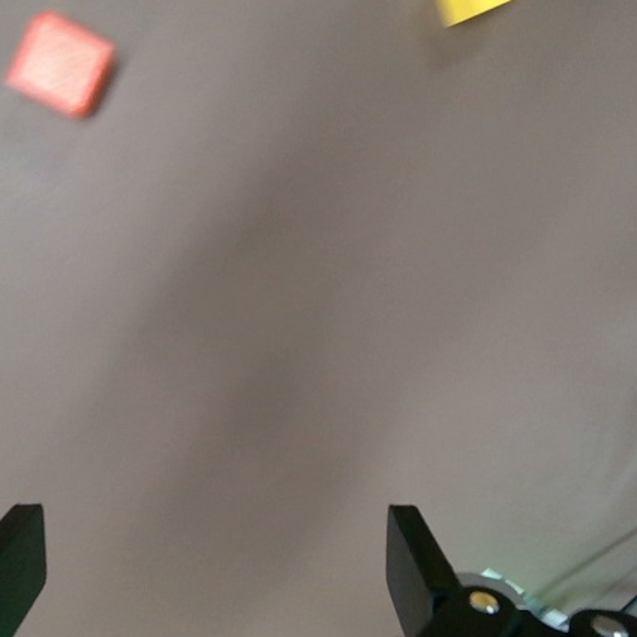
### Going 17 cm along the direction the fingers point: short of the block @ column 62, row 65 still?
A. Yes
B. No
A

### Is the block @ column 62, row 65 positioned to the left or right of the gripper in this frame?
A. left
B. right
A

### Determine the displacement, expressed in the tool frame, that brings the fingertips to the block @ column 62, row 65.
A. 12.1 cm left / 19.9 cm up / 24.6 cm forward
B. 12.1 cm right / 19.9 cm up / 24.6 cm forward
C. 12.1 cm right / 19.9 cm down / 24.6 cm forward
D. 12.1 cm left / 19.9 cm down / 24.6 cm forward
A

